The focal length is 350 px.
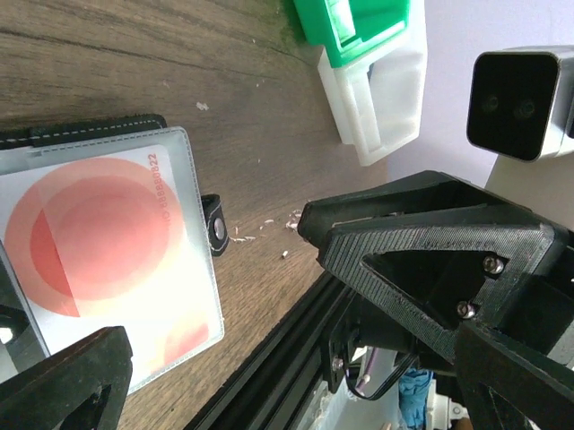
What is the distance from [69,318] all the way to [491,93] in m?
0.18

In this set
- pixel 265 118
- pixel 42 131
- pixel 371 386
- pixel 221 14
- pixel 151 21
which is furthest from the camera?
pixel 371 386

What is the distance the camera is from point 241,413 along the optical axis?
9.01 inches

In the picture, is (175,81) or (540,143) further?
(175,81)

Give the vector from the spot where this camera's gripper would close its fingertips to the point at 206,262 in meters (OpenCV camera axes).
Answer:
(-0.035, -0.016, 0.050)

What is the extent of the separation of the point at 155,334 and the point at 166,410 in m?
0.06

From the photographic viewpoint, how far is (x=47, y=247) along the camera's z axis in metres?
0.10

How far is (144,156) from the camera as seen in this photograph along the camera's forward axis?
119 millimetres

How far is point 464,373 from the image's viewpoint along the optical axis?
0.09 m

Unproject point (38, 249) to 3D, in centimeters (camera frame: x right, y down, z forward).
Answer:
(-7.4, 0.9, 10.1)

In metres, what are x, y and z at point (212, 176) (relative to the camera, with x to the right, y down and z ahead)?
(-0.043, -0.023, 0.192)

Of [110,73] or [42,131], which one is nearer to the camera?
[42,131]

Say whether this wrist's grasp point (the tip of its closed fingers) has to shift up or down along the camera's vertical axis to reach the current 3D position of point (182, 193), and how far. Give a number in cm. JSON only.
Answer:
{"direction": "up", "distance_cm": 4.4}

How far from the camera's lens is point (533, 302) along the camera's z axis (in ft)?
0.44

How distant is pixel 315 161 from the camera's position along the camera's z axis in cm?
32.4

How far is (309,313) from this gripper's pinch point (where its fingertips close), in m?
0.24

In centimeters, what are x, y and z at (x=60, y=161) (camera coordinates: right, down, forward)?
(-6.8, -1.7, 10.3)

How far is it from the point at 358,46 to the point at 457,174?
42.3cm

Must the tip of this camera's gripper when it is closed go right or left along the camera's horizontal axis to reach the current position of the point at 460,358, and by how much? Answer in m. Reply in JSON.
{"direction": "right", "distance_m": 0.044}

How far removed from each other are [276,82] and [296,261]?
140mm

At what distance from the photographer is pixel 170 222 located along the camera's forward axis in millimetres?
130

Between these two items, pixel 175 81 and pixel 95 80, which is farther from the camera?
pixel 175 81

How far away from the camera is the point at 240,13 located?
0.696 feet

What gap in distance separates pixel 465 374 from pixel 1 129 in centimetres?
14.7

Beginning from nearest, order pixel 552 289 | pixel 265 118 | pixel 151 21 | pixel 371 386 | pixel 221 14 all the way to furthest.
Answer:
pixel 552 289 → pixel 151 21 → pixel 221 14 → pixel 265 118 → pixel 371 386

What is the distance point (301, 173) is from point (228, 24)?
0.13 metres

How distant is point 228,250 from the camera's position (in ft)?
0.68
